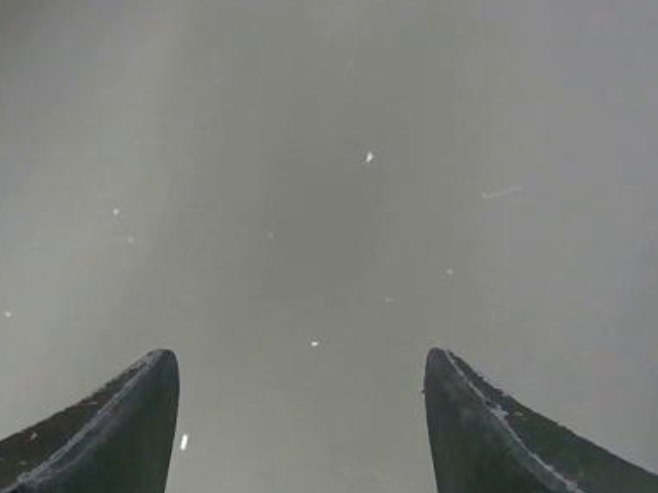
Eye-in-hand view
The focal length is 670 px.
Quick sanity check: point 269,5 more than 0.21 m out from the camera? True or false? True.
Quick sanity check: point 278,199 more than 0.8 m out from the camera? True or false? False.
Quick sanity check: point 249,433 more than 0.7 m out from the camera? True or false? False.
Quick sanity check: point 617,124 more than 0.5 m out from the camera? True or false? False.
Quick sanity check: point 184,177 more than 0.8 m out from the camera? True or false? False.
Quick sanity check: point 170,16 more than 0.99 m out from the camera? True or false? False.
